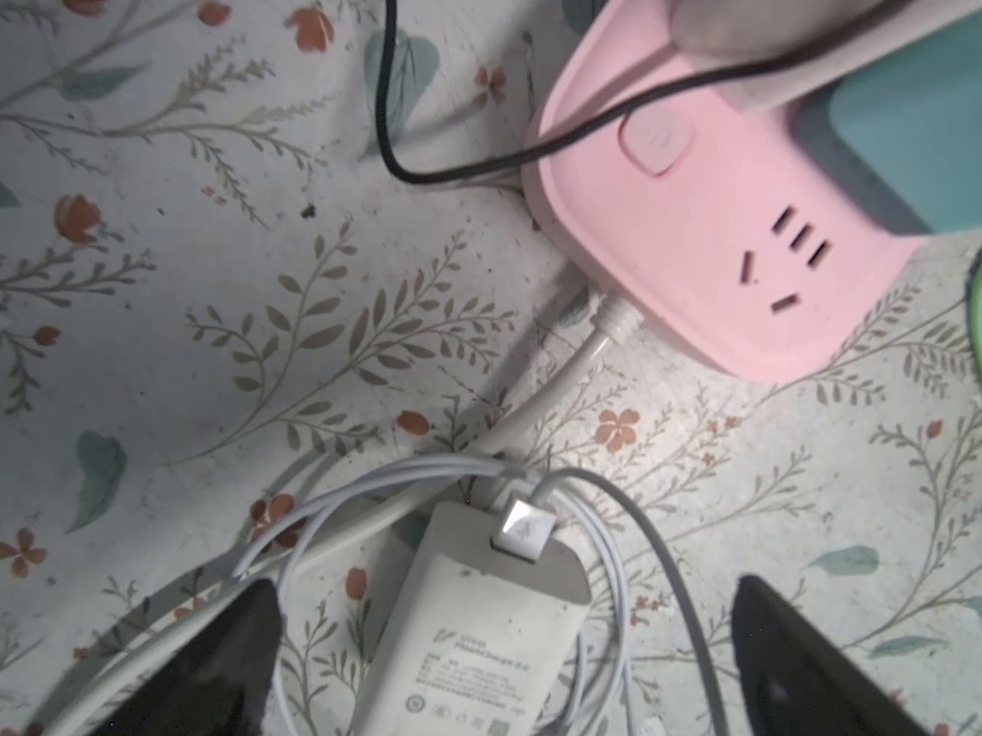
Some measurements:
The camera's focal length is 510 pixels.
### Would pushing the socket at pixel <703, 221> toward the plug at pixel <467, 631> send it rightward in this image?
No.

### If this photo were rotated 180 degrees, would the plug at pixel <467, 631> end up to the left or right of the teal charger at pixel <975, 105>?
Right.

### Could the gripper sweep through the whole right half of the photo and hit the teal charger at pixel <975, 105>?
Yes.

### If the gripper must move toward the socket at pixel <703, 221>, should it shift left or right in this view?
Right.

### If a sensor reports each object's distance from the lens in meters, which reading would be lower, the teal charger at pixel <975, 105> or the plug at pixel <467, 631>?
The teal charger.

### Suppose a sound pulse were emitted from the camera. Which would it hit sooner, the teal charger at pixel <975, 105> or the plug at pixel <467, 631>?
The teal charger.

